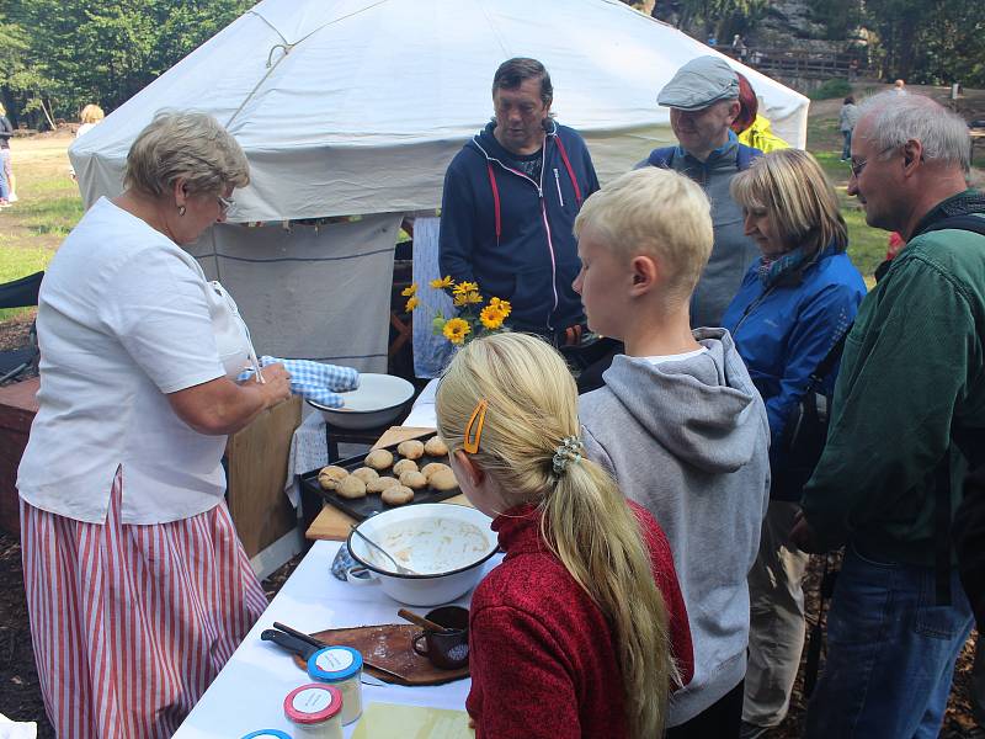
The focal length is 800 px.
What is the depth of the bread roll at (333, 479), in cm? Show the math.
Endpoints: (323, 488), (344, 468)
Physical size ≈ 9.8 cm
Apparent size = √((344 - 323)² + (488 - 468)²) = 29 px
Depth = focal length · physical size / apparent size = 800 · 9.8 / 29 = 270.3 cm
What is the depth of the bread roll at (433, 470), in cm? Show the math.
Endpoints: (421, 472), (450, 467)
Physical size ≈ 9.8 cm
Apparent size = √((450 - 421)² + (472 - 467)²) = 29 px
Depth = focal length · physical size / apparent size = 800 · 9.8 / 29 = 270.3 cm
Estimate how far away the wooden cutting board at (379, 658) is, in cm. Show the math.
Endpoints: (308, 636), (467, 676)
Physical size ≈ 36.6 cm
Apparent size = √((467 - 308)² + (676 - 636)²) = 164 px
Depth = focal length · physical size / apparent size = 800 · 36.6 / 164 = 178.5 cm
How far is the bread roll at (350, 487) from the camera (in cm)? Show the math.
Endpoints: (335, 489), (366, 489)
Physical size ≈ 10.2 cm
Apparent size = 366 - 335 = 31 px
Depth = focal length · physical size / apparent size = 800 · 10.2 / 31 = 263.2 cm
